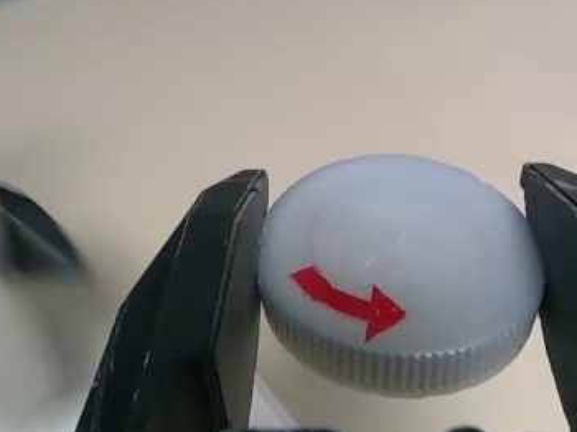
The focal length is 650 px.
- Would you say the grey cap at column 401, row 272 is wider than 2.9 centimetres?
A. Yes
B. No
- A. Yes
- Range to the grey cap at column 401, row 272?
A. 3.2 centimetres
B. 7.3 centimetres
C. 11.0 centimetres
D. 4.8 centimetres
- C. 11.0 centimetres
